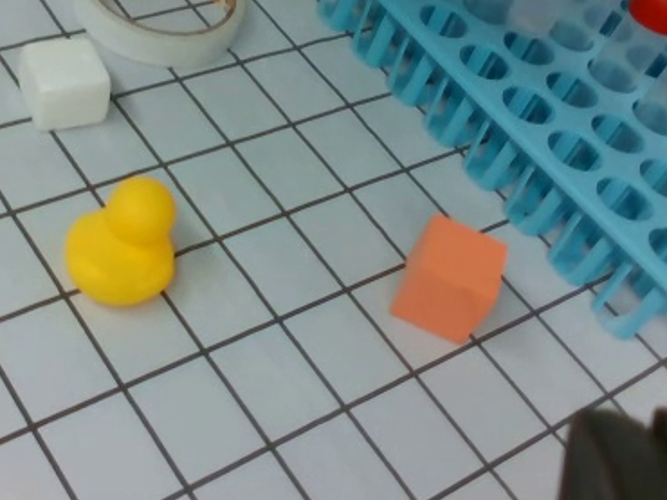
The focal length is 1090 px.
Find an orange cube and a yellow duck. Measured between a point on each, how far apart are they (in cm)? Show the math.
Orange cube: at (453, 273), depth ≈ 46.2 cm
Yellow duck: at (121, 253), depth ≈ 44.8 cm
Offset in the image plane ≈ 14.0 cm
Depth offset = 46.2 - 44.8 = 1.4 cm
Distance = sqrt(offset in the image plane^2 + depth offset^2) = sqrt(14.0^2 + 1.4^2) = 14.1 cm
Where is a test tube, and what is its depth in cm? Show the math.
Location: (662, 6)
Opposite edges: (622, 19), (664, 47)
Size in the image = sqrt((664 - 622)^2 + (47 - 19)^2) = 50 px
Physical size ≈ 2.4 cm
Distance = focal length * physical size / size in the image = 1090 * 2.4 / 50 = 52.3 cm
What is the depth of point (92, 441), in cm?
41.3
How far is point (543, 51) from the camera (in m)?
0.563
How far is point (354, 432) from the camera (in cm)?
44.3
